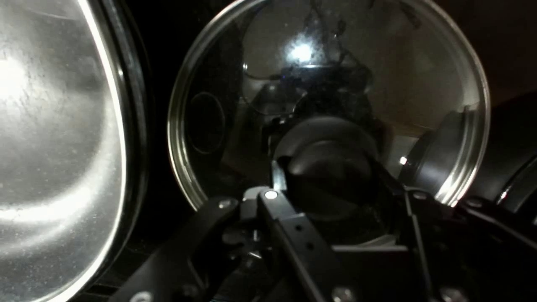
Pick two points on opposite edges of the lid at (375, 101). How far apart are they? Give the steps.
Physical size ≈ 19.1 cm
Edges: (170, 104), (489, 100)
Size in pixels = √((489 − 170)² + (104 − 100)²) = 319 px
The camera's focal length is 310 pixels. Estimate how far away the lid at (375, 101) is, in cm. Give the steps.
Depth = focal length × physical size ÷ size in pixels = 310 × 19.1 ÷ 319 = 18.6 cm
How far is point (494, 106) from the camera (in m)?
0.190
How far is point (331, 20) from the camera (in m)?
0.173
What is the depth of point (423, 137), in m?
0.197
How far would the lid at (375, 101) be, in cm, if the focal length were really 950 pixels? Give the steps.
Depth = focal length × physical size ÷ size in pixels = 950 × 19.1 ÷ 319 = 56.9 cm
